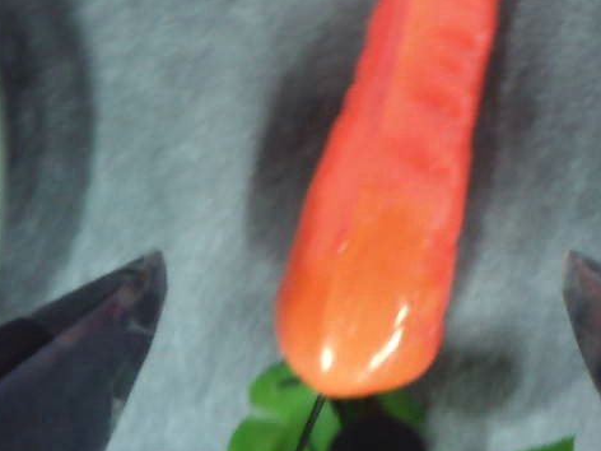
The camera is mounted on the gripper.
Q: how far should the hand go to the side and up or down to be in front of the carrot near (396, 159)
A: 0.7 centimeters to the right / 2.4 centimeters up.
Q: How far should the end effector advance along its axis to be level with the carrot near (396, 159)?
A: Approx. 0.6 centimeters.
